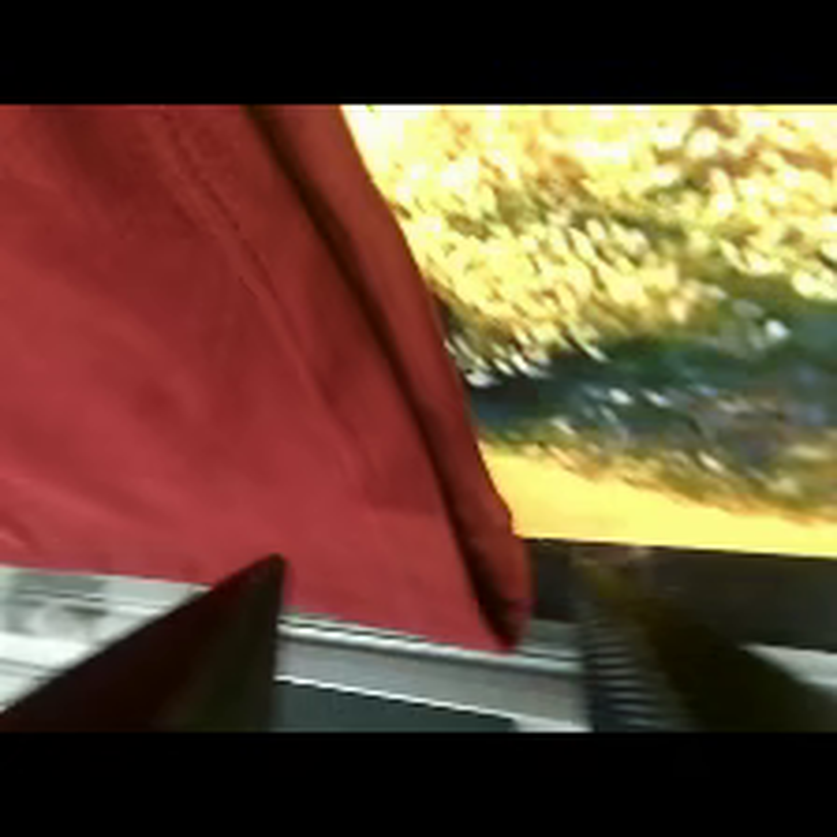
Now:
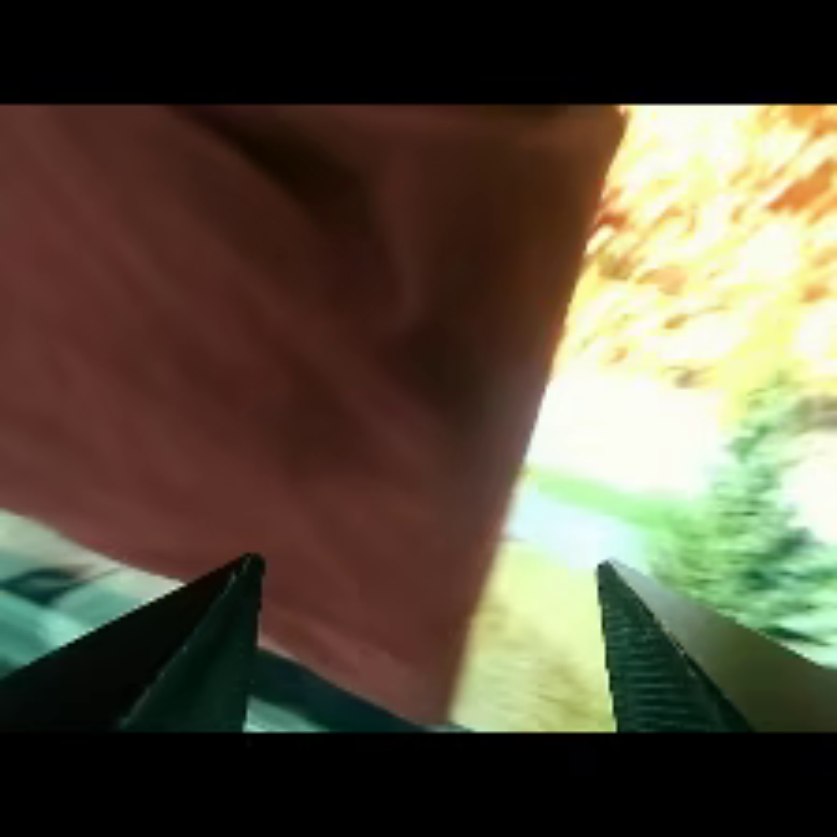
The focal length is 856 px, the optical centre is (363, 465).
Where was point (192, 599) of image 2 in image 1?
on the gripper
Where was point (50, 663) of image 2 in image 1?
on the gripper
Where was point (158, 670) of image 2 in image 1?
on the gripper
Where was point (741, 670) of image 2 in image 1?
on the gripper
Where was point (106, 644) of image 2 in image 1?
on the gripper
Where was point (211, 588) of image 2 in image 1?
on the gripper
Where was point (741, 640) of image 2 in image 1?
on the gripper
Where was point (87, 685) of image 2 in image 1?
on the gripper
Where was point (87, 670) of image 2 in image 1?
on the gripper
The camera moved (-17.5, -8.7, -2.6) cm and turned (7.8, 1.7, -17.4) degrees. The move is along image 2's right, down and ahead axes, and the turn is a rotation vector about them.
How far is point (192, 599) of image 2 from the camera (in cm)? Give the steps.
Match in image 1: it moves with the camera, so can't triangulate
Depth: about 14.5 cm
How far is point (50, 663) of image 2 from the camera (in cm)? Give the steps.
Match in image 1: it moves with the camera, so can't triangulate
Depth: about 12.0 cm
